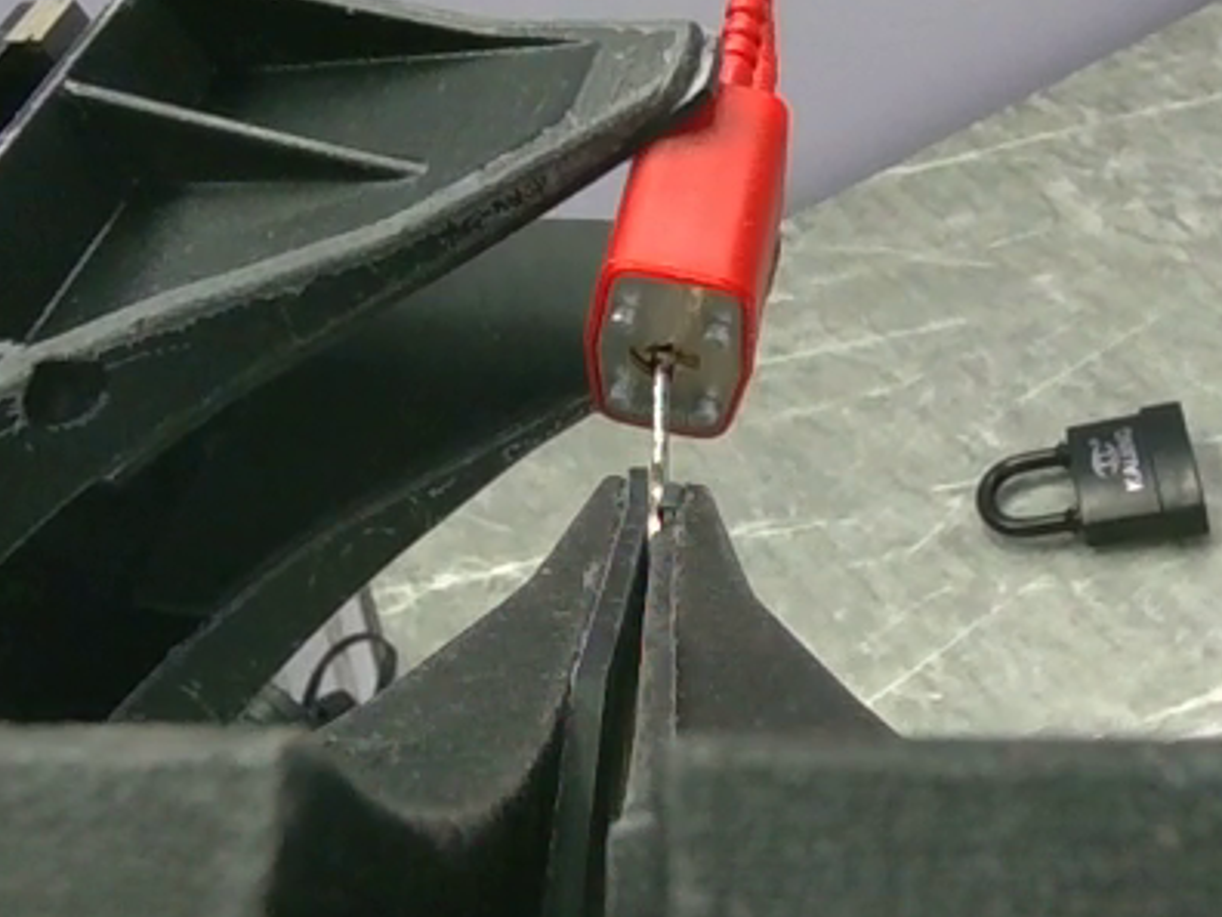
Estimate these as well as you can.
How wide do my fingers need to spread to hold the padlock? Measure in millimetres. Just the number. 48
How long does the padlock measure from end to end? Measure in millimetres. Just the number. 87
